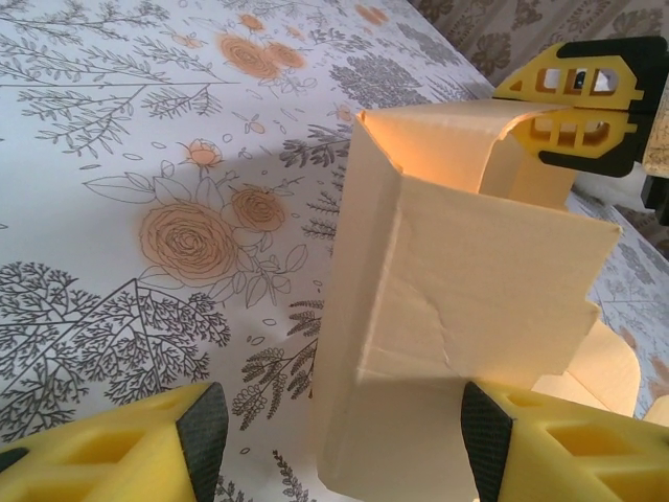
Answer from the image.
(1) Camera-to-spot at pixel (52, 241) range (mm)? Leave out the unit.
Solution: 137
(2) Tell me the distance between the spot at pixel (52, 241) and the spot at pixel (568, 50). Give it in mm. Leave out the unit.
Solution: 213
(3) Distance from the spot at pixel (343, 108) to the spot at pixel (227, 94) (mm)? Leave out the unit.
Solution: 100
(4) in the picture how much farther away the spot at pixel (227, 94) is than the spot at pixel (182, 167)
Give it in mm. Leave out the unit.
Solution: 54
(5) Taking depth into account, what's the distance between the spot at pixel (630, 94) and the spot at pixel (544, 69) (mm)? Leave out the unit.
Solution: 37
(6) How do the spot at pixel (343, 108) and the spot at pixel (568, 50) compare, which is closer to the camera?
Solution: spot at pixel (568, 50)
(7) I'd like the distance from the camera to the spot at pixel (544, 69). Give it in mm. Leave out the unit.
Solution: 179
